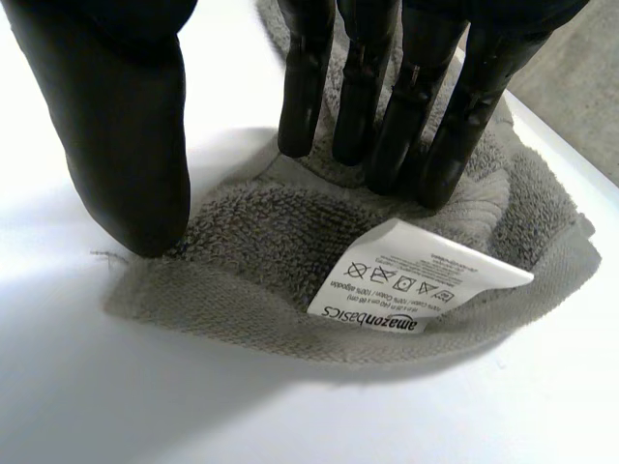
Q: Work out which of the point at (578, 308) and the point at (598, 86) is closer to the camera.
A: the point at (578, 308)
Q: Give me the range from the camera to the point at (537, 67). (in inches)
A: 25.4 inches
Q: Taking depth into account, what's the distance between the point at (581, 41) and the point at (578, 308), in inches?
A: 20.3 inches
